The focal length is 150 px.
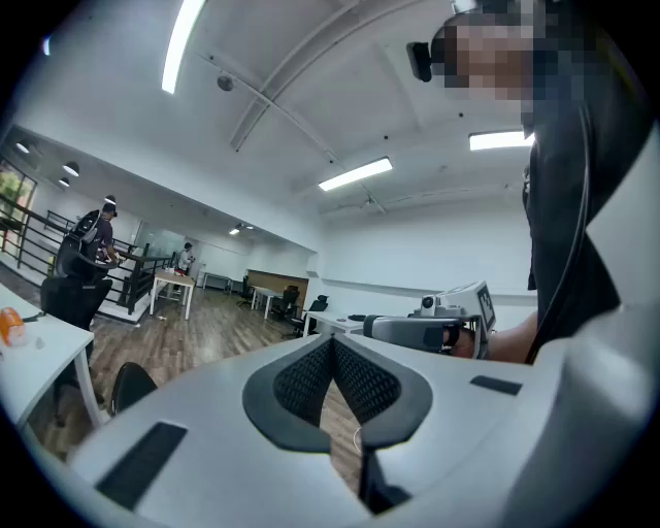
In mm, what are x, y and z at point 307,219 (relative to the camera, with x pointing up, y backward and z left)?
(1049, -3801, 554)

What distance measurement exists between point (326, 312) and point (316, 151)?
3.052 metres

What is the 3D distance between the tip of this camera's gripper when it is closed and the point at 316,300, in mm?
3710

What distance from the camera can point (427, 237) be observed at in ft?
8.497

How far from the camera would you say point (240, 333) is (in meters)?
2.682

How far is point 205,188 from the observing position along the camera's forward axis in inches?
81.56

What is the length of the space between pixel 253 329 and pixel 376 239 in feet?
11.114

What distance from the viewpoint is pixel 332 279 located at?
3.793m

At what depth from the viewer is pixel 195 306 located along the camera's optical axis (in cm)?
322.3

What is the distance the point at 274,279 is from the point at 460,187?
5.899 metres

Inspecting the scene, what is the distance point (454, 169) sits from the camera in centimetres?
190.2

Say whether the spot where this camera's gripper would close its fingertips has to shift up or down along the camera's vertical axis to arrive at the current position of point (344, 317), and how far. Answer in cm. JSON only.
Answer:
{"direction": "down", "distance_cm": 104.5}

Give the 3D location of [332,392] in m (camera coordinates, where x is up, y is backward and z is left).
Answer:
(-1.571, -1.533, -0.031)

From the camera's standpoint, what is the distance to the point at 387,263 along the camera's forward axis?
9.844ft

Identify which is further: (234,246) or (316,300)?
(234,246)

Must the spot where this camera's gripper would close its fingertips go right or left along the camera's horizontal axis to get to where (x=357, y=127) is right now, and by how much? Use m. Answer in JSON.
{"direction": "right", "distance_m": 0.385}

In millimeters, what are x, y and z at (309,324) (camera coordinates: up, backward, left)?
(-1292, -3022, 408)

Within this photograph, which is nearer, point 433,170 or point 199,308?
point 433,170

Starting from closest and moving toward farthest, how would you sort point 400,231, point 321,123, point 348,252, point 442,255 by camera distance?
point 321,123
point 442,255
point 400,231
point 348,252

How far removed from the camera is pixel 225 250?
5652 millimetres

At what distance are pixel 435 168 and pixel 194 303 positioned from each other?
20.493 ft

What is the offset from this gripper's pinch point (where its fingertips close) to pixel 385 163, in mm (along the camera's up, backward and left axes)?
(1271, -1589, -679)

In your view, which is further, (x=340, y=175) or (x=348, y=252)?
(x=348, y=252)

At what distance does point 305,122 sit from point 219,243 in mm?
5629

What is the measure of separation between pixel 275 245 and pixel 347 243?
11.132 feet

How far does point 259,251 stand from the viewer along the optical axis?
20.743 ft

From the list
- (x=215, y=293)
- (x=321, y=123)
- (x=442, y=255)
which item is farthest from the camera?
(x=215, y=293)
